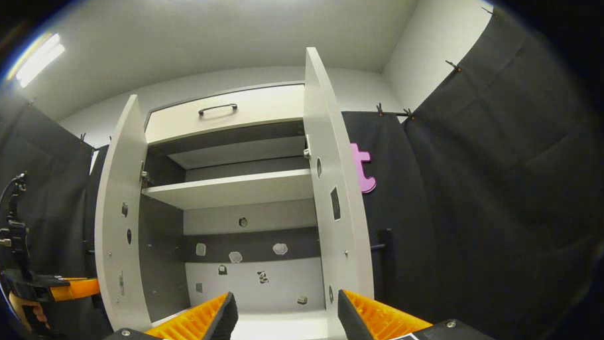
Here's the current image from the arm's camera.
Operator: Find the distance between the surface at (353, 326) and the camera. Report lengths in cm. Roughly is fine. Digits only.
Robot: 9
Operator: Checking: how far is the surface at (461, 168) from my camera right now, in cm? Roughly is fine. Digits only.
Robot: 87
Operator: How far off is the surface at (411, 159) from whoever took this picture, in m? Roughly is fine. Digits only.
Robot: 1.21
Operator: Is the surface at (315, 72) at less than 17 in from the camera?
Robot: yes
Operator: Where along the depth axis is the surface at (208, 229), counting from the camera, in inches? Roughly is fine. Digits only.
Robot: 29
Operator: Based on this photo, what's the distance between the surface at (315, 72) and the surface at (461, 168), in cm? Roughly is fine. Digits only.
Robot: 99
